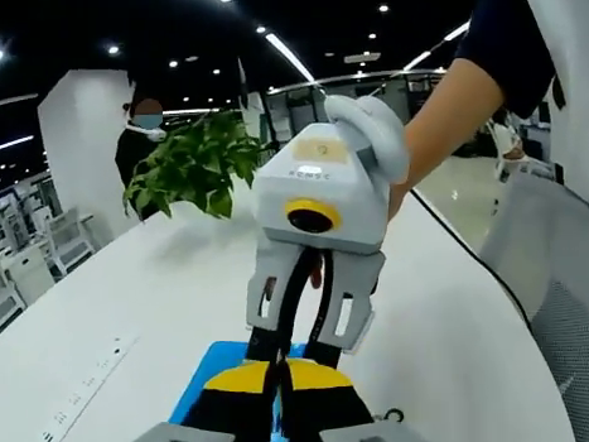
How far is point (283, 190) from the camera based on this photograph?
0.117 metres

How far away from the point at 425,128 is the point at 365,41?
213.77 inches

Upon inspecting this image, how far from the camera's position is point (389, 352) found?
0.259 metres

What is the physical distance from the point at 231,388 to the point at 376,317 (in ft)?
0.914

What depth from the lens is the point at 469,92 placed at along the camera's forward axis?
197 mm

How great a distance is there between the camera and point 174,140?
0.650 meters

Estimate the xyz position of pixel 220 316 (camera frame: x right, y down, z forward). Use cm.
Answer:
(-11.3, 14.6, 37.9)

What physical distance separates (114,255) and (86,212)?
2464 mm

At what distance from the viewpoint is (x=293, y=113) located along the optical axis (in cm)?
554.5

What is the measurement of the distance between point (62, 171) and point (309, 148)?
371.1 cm

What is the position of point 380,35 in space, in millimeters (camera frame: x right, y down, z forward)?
(1680, -3529, 3987)

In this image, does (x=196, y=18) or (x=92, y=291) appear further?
(x=196, y=18)

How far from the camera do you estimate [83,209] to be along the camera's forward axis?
2413 millimetres

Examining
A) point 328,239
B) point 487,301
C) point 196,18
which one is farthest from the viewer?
point 196,18

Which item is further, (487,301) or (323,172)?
(487,301)

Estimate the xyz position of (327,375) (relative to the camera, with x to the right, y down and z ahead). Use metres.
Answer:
(0.014, 0.059, 0.090)

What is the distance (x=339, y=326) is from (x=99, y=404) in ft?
1.106

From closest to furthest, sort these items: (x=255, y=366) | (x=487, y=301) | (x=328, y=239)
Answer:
(x=255, y=366)
(x=328, y=239)
(x=487, y=301)

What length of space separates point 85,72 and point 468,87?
3.755 meters

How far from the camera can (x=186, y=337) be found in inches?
13.34

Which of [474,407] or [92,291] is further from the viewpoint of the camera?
[92,291]

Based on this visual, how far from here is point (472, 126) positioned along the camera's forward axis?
0.690 ft

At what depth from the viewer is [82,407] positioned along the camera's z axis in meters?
0.203
